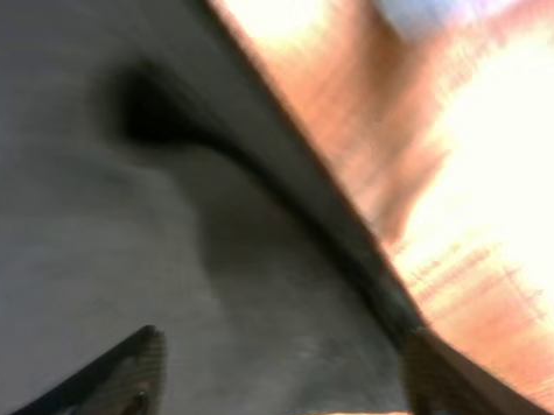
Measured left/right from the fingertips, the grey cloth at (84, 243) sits 0.066 m left.
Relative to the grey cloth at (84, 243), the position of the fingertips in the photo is lower.
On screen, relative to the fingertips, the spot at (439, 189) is higher.
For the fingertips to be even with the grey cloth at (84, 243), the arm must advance 0.037 m.
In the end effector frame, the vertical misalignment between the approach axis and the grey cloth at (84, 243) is 0.008 m up.
